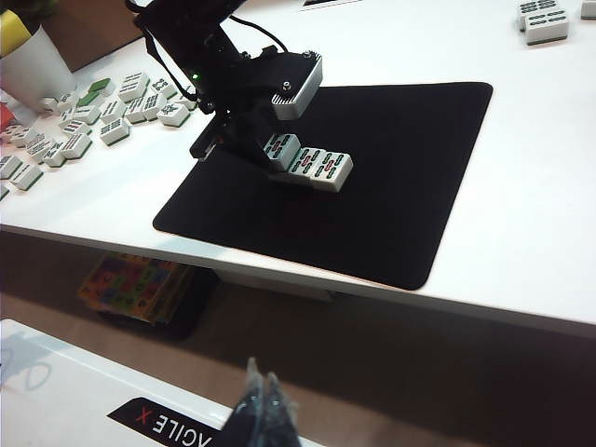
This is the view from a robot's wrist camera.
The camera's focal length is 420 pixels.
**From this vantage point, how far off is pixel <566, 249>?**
349 mm

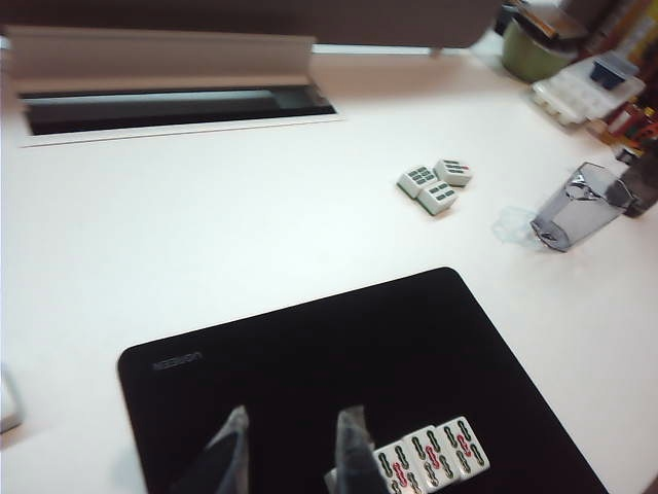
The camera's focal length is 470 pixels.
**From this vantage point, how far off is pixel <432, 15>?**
788 mm

